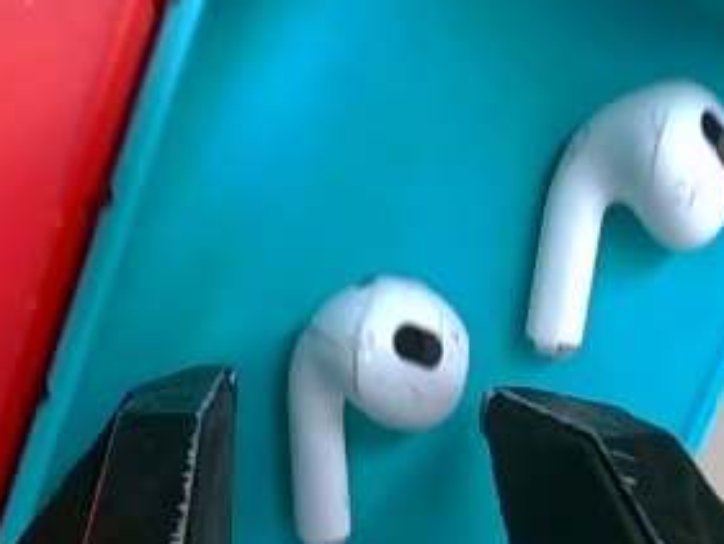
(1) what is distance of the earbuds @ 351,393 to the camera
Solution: Maybe 3.9 inches.
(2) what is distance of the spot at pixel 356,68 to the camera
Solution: Maybe 4.1 inches.
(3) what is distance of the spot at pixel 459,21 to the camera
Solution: Maybe 4.2 inches.
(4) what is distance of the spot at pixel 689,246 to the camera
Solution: Maybe 4.3 inches.
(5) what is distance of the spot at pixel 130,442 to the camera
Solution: Maybe 3.0 inches.
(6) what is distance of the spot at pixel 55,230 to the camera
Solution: Maybe 3.9 inches.
